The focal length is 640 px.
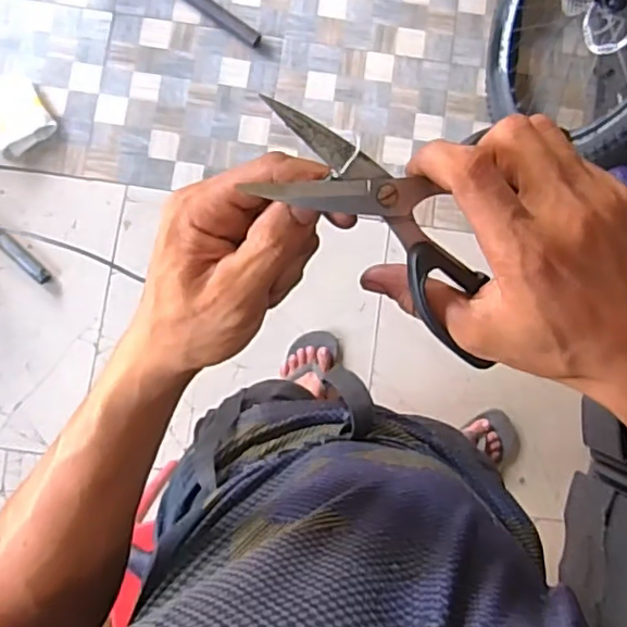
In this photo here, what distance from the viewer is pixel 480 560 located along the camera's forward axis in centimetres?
35.1

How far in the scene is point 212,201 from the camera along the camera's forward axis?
28.8cm

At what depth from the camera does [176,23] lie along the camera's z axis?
4.704 ft

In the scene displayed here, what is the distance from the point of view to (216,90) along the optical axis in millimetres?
1431

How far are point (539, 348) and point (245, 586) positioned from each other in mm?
166

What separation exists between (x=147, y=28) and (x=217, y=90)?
22.5 cm

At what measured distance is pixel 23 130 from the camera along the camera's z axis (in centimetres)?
141.5

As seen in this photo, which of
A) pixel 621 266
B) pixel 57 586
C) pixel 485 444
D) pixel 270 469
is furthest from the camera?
pixel 485 444

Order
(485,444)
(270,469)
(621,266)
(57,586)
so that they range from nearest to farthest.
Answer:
(621,266) → (57,586) → (270,469) → (485,444)

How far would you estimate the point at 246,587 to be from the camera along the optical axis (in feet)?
0.95

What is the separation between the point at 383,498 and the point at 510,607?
9.6 centimetres

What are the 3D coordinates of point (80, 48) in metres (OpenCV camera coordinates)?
(-0.534, -0.616, 1.438)

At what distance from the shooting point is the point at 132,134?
1435 millimetres

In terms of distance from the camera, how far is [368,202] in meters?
0.29

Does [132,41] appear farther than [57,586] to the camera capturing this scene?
Yes

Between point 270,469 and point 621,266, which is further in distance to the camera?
point 270,469

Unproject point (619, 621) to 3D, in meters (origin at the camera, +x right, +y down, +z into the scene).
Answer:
(0.525, 0.515, 1.136)

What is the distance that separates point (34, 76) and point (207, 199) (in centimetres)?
137.6

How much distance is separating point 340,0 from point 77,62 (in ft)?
2.06

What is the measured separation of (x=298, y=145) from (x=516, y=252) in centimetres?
121.4

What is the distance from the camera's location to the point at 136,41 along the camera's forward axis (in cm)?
143.4

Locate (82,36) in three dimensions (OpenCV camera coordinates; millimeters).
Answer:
(-533, -645, 1439)
